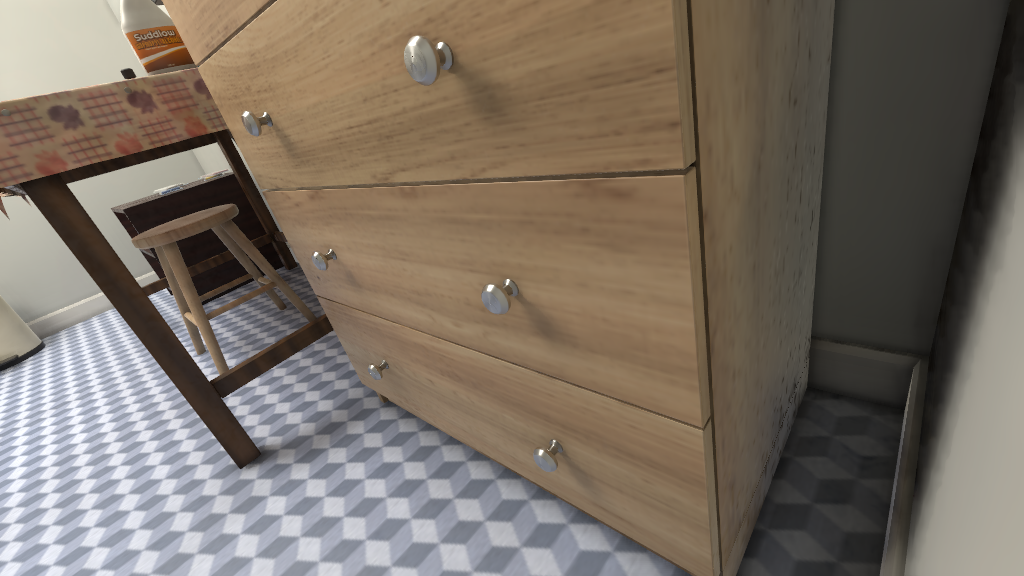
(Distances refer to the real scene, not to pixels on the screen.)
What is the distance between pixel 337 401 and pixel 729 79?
1.064 meters

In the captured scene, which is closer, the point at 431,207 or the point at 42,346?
the point at 431,207

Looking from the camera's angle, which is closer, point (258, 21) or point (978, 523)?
point (978, 523)

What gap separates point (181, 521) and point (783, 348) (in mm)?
1111

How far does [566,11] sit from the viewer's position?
0.265 metres

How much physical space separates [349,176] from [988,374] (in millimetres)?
578

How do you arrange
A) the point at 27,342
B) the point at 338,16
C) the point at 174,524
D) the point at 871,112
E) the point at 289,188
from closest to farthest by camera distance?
the point at 338,16 → the point at 871,112 → the point at 289,188 → the point at 174,524 → the point at 27,342

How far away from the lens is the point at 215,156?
233.9cm

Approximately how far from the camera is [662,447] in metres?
0.411

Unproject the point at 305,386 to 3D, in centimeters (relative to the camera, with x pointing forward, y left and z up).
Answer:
(117.7, 56.1, -26.8)

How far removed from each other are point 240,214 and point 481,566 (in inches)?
82.28

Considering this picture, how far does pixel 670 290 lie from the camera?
0.317 m

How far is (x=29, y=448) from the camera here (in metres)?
1.259

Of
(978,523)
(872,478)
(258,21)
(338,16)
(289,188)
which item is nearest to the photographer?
(978,523)

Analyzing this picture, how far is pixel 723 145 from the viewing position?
30.4 cm

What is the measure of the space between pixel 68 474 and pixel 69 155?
2.979ft

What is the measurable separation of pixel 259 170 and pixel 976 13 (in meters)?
0.961

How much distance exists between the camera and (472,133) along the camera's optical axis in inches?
14.52

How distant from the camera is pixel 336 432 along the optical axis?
0.973 metres

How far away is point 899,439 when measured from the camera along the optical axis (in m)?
0.635

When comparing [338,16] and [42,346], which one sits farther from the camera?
[42,346]

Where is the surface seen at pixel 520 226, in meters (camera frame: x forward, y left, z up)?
(0.387, -0.008, 0.055)

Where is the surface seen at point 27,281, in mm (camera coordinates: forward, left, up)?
(2161, 2419, 32)
